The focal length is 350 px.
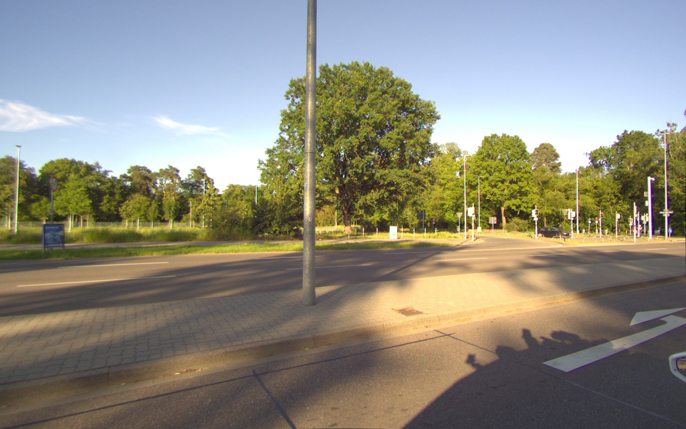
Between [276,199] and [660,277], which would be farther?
[276,199]

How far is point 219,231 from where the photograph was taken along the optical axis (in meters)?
24.5

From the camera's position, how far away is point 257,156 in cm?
4391

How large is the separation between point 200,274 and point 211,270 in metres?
0.67

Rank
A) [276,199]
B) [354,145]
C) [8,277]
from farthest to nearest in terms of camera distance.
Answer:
1. [354,145]
2. [276,199]
3. [8,277]

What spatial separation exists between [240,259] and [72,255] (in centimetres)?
667

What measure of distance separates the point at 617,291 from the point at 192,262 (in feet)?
36.7

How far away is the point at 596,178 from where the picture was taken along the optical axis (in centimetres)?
7795

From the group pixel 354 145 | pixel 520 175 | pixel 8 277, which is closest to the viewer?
pixel 8 277

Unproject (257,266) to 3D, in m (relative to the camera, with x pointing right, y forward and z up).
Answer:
(-2.60, 10.32, -1.40)

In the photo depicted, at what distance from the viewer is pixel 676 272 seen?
9.84 metres

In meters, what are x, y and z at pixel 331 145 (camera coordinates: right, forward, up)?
(-1.48, 37.20, 7.29)

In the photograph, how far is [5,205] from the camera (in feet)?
147

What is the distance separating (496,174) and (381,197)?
39.2m

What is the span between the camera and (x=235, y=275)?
8.62 m

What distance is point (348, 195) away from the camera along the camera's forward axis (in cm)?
4443

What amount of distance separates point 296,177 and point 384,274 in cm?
2189

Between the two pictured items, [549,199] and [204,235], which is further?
[549,199]

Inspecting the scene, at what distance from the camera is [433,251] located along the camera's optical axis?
53.5 feet

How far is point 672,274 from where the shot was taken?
9.69 m

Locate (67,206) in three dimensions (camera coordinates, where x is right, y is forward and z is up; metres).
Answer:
(-27.71, 35.06, 1.01)

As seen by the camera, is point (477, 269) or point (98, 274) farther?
point (477, 269)

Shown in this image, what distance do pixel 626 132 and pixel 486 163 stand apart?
31727 mm
